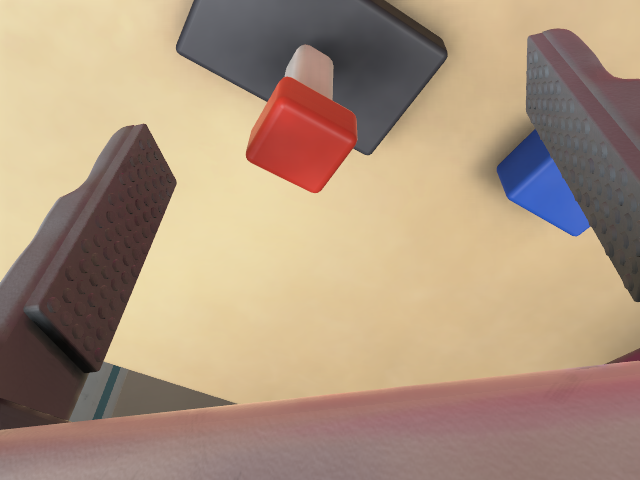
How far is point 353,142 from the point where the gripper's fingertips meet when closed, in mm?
13

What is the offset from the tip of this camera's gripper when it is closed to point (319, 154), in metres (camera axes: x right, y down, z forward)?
(-0.003, 0.008, 0.013)

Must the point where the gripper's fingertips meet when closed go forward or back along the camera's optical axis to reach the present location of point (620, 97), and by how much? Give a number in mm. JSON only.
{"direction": "back", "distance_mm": 48}

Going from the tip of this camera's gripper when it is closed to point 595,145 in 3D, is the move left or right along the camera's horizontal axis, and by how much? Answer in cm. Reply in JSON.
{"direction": "right", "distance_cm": 4.8}

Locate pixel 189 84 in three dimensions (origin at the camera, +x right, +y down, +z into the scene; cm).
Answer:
(-6.2, -7.4, 23.9)

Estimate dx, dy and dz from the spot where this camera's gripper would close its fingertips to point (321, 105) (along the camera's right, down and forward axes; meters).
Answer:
(-0.003, -0.006, 0.011)

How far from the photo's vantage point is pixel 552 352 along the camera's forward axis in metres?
0.374

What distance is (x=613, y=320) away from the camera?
13.64 inches

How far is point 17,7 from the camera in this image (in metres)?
0.217

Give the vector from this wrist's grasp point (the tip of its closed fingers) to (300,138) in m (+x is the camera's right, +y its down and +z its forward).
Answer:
(-0.009, 0.004, 0.009)

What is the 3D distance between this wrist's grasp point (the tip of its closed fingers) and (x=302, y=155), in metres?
0.018

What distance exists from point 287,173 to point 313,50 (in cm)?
6.0

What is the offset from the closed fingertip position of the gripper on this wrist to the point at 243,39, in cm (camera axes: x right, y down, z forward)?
(-3.5, -4.8, 6.3)

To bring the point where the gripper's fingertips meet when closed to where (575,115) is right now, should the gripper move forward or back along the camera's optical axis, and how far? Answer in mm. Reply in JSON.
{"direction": "back", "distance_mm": 41}

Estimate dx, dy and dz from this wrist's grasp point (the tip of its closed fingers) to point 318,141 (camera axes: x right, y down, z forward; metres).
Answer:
(-0.004, 0.005, 0.010)

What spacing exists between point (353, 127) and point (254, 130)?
0.031 m

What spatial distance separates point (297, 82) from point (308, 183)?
0.103 feet

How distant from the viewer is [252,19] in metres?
0.200

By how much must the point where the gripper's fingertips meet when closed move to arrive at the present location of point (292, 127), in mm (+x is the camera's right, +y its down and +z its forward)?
(-11, 1, 7)

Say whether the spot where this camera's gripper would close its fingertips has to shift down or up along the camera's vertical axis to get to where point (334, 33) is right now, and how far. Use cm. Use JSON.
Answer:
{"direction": "up", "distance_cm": 4.9}
